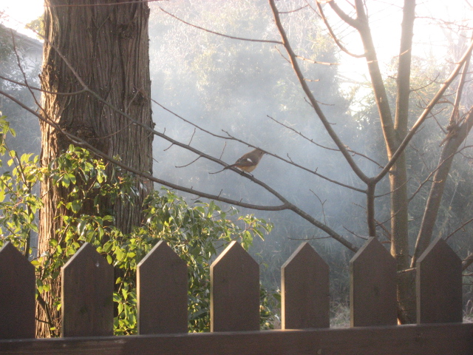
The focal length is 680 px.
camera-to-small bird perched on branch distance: 161.3 cm
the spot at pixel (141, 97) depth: 122.2 cm
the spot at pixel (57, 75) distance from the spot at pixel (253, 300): 60.2 cm
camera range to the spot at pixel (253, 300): 79.9 cm
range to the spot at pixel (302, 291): 80.7 cm
